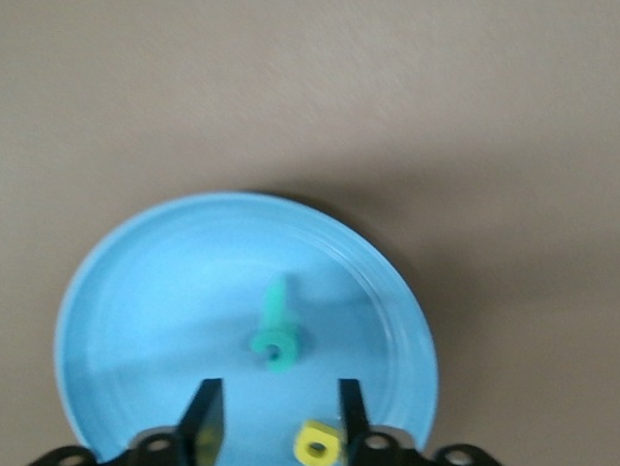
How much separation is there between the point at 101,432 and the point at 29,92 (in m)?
0.188

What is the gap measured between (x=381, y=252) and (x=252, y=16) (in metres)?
0.132

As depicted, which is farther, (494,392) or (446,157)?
(494,392)

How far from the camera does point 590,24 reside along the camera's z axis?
20.9cm

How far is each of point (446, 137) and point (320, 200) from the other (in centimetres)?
6.9

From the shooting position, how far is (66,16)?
0.225 metres

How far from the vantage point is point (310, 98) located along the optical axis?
0.740 feet

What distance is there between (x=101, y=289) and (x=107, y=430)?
8.5 centimetres

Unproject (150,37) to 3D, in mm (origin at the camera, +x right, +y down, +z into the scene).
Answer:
(-78, -96, 225)

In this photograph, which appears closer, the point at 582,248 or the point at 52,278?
the point at 582,248

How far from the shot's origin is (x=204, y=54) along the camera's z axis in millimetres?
225

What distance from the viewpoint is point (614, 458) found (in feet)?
0.842

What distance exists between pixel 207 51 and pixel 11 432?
0.845 feet

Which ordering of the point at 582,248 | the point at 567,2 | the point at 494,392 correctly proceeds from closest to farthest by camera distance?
1. the point at 567,2
2. the point at 582,248
3. the point at 494,392

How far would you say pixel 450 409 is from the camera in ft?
0.844

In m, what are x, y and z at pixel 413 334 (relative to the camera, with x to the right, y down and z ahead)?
(0.052, 0.051, 0.231)

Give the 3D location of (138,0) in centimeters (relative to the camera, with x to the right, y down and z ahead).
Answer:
(-8.3, -11.3, 22.1)

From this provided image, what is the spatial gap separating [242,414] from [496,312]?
151mm

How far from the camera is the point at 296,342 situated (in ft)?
0.813

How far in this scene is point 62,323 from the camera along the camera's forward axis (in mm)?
232

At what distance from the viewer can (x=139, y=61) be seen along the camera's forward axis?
0.228 meters

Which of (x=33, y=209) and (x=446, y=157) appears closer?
(x=446, y=157)

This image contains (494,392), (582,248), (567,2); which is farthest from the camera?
(494,392)
